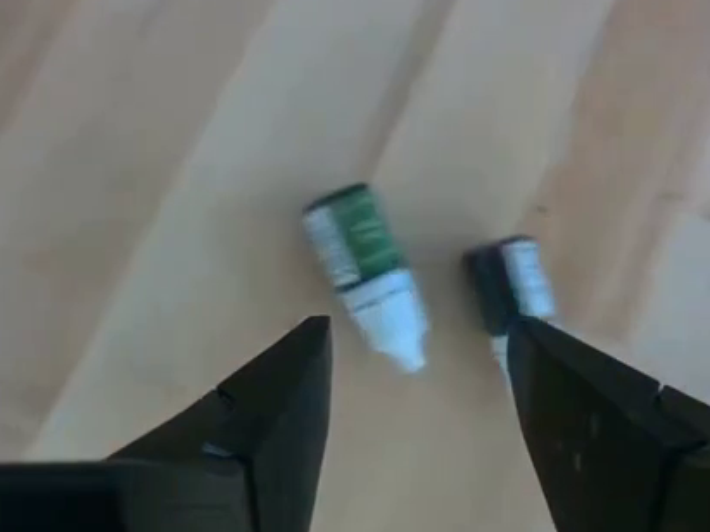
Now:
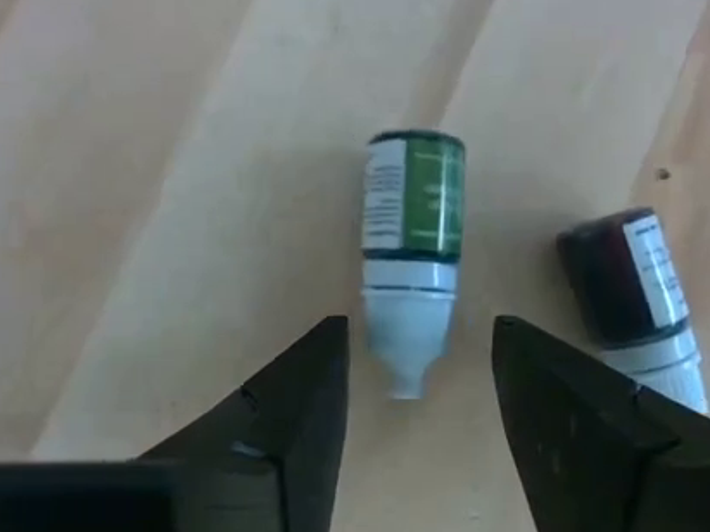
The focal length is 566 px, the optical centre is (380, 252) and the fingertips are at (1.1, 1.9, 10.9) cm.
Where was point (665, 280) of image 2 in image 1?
[536, 287]
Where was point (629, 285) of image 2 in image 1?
[511, 290]
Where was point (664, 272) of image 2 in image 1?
[536, 281]
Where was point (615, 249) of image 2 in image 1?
[502, 264]
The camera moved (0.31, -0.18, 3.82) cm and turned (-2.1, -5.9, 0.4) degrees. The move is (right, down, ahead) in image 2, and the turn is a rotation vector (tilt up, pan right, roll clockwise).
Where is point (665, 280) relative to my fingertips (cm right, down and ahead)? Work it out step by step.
Same point in image 1: (536, 287)
Lens distortion: small
Corrected for the turn = (536, 287) rotated by (2.1, 5.9, -0.4) degrees = (601, 266)
Parallax in x = 601 - 665 = -64 px
Pixels from centre = 601 - 380 = 221 px
Depth = (focal length * move right - pixels from centre * move ahead) / parallax = (566 * 0.31 - 221 * 3.82) / (-64) = (175.46 - 844.22) / (-64) = -668.76 / (-64) = 10.4 cm
Right of the camera = (x - centre x) * depth / focal length = (665 - 380) * 10.4 / 566 = 5.2 cm
Down from the camera = (y - centre y) * depth / focal length = (280 - 252) * 10.4 / 566 = 0.5 cm
Offset = (right, down, depth) - fingertips = (5.2, 0.5, 10.4) - (1.1, 1.9, 10.9) = (4.1, -1.4, -0.5) cm
Between the fingers? maybe
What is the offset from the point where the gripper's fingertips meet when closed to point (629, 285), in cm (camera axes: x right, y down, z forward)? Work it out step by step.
Same point in image 1: (511, 290)
Lens distortion: small
Corrected for the turn = (511, 290) rotated by (2.1, 5.9, -0.4) degrees = (574, 269)
Parallax in x = 574 - 629 = -55 px
Pixels from centre = 574 - 380 = 194 px
Depth = (focal length * move right - pixels from centre * move ahead) / parallax = (566 * 0.31 - 194 * 3.82) / (-55) = (175.46 - 741.08) / (-55) = -565.62 / (-55) = 10.3 cm
Right of the camera = (x - centre x) * depth / focal length = (629 - 380) * 10.3 / 566 = 4.5 cm
Down from the camera = (y - centre y) * depth / focal length = (285 - 252) * 10.3 / 566 = 0.6 cm
Offset = (right, down, depth) - fingertips = (4.5, 0.6, 10.3) - (1.1, 1.9, 10.9) = (3.4, -1.3, -0.6) cm
Between the fingers? maybe
